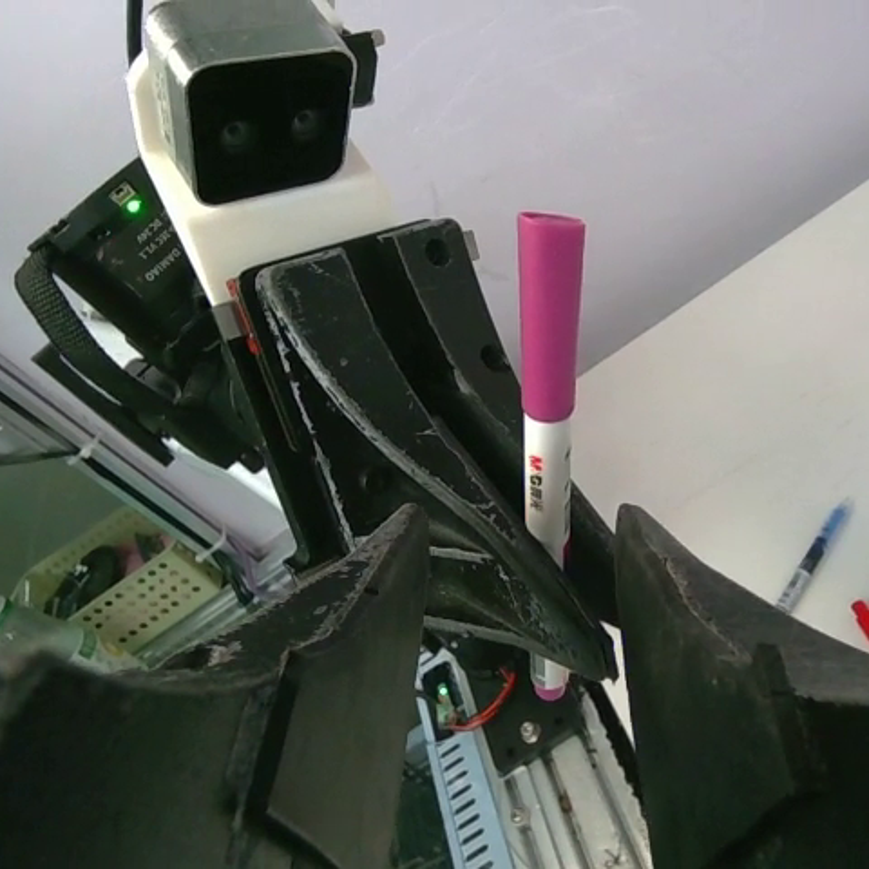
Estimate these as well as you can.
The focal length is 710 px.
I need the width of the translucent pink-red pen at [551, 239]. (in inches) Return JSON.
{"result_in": 0.4}

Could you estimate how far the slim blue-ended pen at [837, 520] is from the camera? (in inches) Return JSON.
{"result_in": 19.2}

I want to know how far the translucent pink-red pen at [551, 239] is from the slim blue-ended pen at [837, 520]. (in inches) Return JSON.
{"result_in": 17.1}

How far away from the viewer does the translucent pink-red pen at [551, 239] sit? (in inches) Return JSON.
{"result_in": 4.7}

